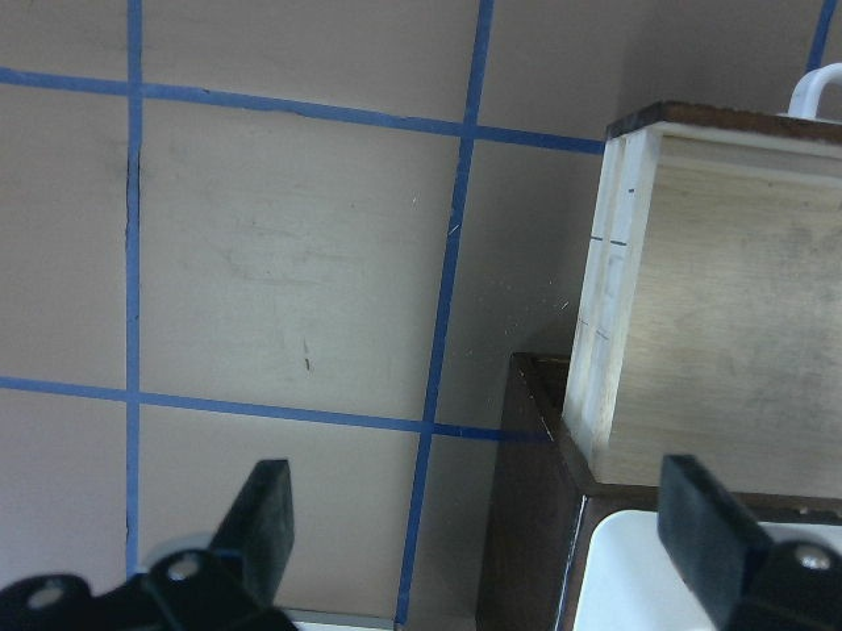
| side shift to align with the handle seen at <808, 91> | right by 171 mm |
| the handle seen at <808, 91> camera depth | 302 mm |
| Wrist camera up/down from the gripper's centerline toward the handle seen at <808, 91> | up |
